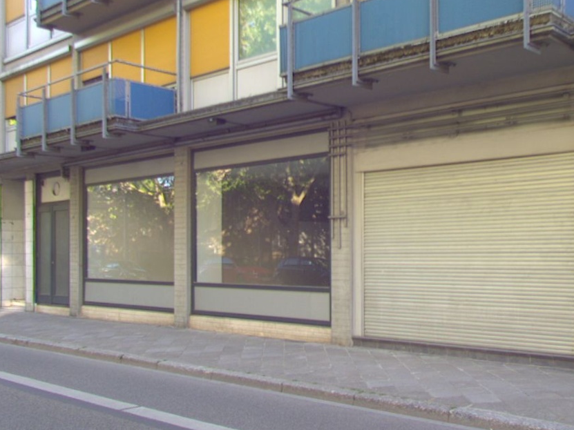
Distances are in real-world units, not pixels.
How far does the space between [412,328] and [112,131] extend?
21.3 feet

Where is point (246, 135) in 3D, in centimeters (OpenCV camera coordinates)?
(-68, -133, 1202)

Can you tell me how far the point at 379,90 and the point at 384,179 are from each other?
135 cm

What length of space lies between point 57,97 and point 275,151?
16.2ft

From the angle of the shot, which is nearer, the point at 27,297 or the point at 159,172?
the point at 159,172

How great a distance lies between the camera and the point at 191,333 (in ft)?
42.1

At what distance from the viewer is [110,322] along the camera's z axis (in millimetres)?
15011

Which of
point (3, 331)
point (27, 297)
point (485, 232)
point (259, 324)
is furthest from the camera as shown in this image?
point (27, 297)

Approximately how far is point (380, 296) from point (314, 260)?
11641 mm

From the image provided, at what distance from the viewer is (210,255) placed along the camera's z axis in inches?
531

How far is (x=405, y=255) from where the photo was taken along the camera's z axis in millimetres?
9795

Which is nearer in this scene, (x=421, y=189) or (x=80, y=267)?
(x=421, y=189)

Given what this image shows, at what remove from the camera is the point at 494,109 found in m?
8.91

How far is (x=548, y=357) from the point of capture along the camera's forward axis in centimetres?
823

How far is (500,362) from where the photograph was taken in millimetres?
8662

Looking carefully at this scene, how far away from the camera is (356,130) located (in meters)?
10.5

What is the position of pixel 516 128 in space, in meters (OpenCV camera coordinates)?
(2.92, -1.08, 8.68)

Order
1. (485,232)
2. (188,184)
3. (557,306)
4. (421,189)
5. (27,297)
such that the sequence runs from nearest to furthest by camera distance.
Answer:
(557,306) < (485,232) < (421,189) < (188,184) < (27,297)

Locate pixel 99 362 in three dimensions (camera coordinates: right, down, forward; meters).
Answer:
(-2.88, 2.22, 10.73)

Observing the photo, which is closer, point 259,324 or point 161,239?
point 259,324

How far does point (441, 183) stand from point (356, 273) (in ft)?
6.19

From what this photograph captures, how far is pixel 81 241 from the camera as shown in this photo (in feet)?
52.6

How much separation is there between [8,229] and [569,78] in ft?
50.7
